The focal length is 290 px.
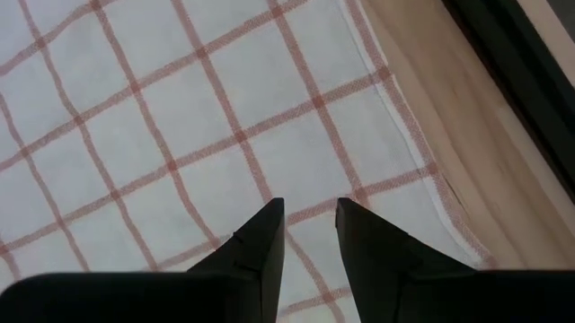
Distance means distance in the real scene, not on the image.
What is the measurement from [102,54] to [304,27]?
14.9cm

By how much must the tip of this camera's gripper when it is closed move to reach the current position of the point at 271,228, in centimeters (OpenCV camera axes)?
(-1.4, -0.1, -3.1)

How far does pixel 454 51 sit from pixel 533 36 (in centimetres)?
3.9

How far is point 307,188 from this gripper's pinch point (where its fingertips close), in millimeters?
87

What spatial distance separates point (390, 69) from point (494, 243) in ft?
0.417

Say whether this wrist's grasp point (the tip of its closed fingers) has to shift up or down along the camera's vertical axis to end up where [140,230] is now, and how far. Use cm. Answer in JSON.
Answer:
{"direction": "down", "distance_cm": 3.4}

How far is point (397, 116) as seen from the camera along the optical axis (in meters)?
0.182

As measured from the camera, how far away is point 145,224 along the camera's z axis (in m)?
0.221

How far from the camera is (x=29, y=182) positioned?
236 mm

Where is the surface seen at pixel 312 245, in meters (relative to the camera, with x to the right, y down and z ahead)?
(0.018, 0.057, 0.200)

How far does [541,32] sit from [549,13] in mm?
11

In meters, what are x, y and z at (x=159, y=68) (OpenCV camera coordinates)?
(-0.090, -0.067, 0.205)

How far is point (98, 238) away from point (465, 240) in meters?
0.268

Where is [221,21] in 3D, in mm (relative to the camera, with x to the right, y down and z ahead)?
(-43, -95, 194)

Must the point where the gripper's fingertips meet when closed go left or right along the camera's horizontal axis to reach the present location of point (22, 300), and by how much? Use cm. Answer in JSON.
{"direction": "left", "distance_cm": 4.2}

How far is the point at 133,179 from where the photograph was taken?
0.717ft

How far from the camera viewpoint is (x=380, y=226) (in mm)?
79

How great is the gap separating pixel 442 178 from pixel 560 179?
6.5 cm

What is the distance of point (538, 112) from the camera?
0.164 metres

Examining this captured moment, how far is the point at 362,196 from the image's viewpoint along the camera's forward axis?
190mm

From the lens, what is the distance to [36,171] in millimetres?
233

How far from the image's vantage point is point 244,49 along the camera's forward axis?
0.634 feet
